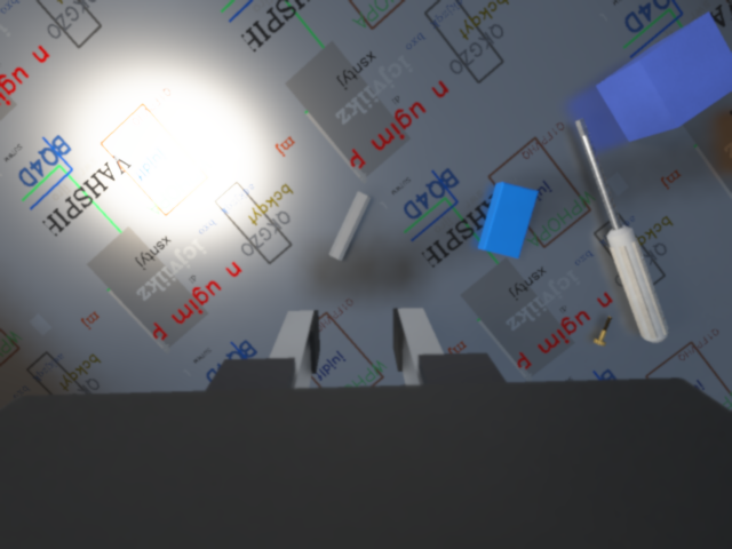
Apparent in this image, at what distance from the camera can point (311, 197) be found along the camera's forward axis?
264mm

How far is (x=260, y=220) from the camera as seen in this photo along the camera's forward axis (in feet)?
0.872

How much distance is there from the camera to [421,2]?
0.815 feet

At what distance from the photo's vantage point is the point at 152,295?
27.2 cm

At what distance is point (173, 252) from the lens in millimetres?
268

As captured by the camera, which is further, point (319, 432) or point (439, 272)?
point (439, 272)

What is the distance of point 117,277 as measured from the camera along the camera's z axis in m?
0.271

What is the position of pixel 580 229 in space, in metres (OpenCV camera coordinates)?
(0.139, -0.029, 0.267)

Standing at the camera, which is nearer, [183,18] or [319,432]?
[319,432]

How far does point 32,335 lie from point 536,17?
15.07 inches

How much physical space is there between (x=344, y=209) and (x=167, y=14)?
0.158 m

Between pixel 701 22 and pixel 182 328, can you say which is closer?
pixel 701 22

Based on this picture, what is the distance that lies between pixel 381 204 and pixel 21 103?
233 millimetres

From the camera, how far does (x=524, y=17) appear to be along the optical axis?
0.819 feet

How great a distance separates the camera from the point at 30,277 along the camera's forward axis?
0.888 feet

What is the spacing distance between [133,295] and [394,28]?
0.238 metres

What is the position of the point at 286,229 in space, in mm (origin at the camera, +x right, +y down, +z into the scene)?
(-51, -29, 267)

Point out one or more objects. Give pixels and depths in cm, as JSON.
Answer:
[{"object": "block", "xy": [508, 220], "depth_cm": 25.2}, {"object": "screwdriver", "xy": [628, 256], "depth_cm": 25.4}, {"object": "bolt", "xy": [603, 333], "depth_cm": 27.1}]
